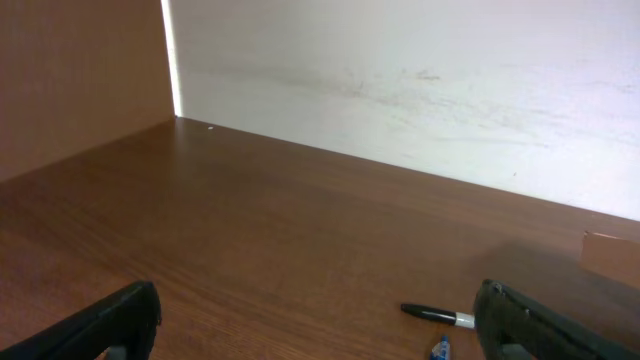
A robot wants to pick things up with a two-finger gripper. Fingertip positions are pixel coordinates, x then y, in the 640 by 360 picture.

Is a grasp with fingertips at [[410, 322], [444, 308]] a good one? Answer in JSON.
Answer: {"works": false, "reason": "slips"}

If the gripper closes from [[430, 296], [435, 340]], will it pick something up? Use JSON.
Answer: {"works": true}

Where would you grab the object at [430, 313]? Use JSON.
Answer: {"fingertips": [[432, 304], [435, 330]]}

